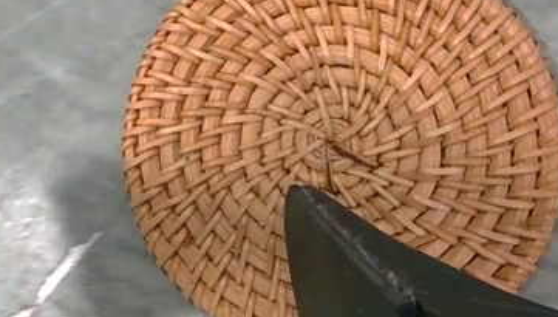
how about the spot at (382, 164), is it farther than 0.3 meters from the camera no
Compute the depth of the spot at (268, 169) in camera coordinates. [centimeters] ~15.9 centimeters
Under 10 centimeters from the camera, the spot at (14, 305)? no
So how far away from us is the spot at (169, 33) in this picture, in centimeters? ~16.3 centimeters
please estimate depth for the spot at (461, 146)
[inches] ~6.1 inches
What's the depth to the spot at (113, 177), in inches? ~6.6 inches
